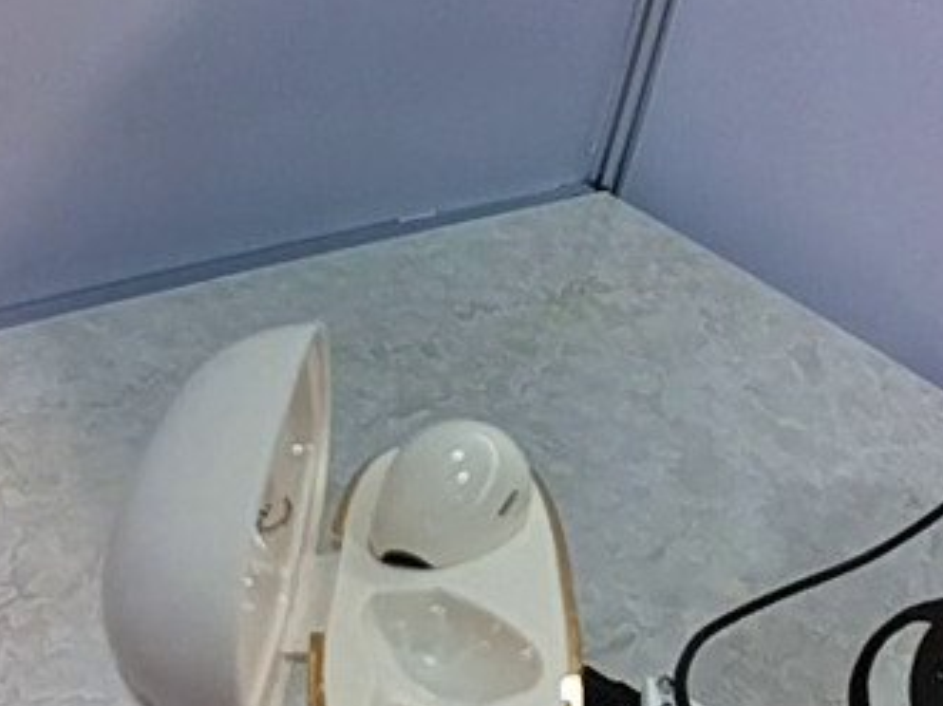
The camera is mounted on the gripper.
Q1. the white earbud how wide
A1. Roughly 0.6 inches.

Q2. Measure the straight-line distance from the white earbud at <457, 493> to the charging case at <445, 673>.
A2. Roughly 0.8 inches.

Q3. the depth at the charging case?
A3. Roughly 2.9 inches.

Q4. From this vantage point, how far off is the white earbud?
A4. Roughly 3.6 inches.

